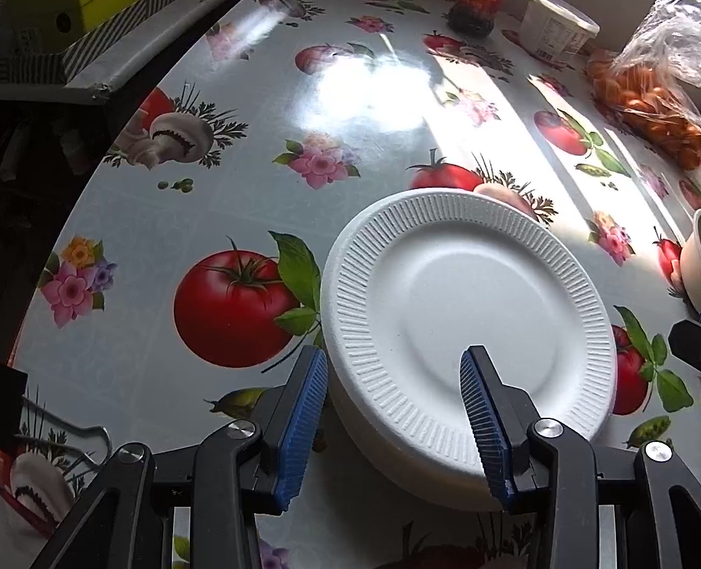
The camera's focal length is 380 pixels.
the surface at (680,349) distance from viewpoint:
12.9cm
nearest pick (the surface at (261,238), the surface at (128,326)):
The surface at (128,326)
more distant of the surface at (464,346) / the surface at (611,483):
The surface at (464,346)
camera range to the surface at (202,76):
27.6cm
